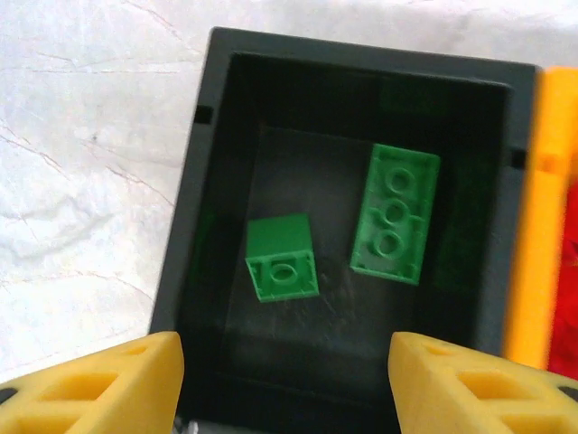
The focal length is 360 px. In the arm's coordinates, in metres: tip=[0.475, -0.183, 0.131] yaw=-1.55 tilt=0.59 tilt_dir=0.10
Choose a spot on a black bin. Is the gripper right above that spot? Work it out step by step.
Black bin: pixel (208, 181)
Going straight down, the gripper lands at: (295, 308)
Offset right in the image: about -0.030 m
Offset up in the image: about 0.054 m
Image right, in the arm's axes = (cos(yaw), sin(yaw)) = (cos(-1.55), sin(-1.55)) = (0.021, -1.000)
Image up, in the arm's axes = (-sin(yaw), cos(yaw)) = (1.000, 0.021)
Move = offset right * image right + offset up * image up = -0.030 * (0.021, -1.000) + 0.054 * (1.000, 0.021) = (0.053, 0.031) m
New position = tip + move = (0.475, -0.183) + (0.053, 0.031) = (0.528, -0.152) m
Length of the move = sqrt(0.053^2 + 0.031^2) = 0.061 m
Lined up (within 0.02 m)? 0.061 >= 0.02, so no
